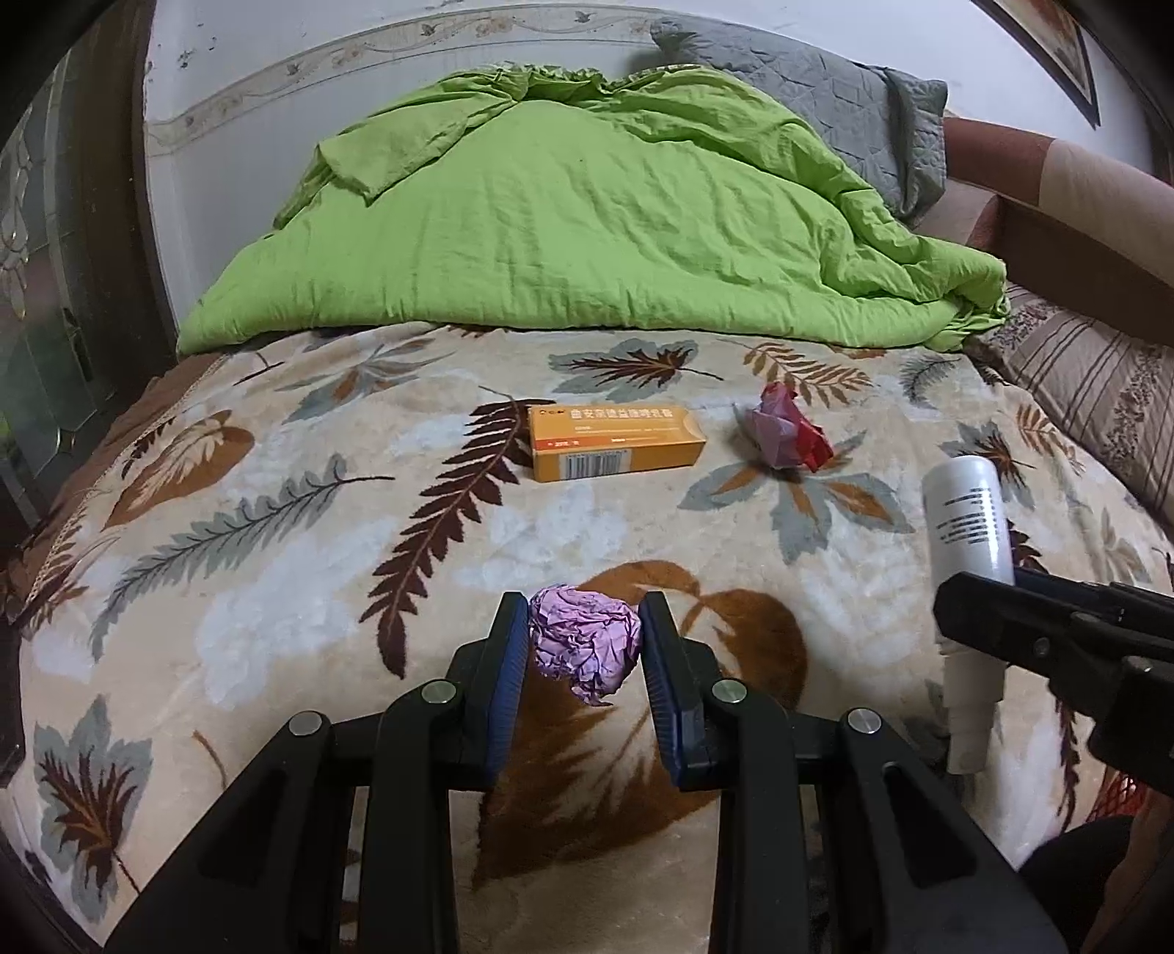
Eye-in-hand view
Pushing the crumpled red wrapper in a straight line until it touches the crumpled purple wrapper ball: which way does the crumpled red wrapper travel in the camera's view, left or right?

left

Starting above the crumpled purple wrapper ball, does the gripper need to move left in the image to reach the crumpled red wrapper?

no

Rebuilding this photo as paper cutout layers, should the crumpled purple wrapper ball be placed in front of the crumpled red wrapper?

yes

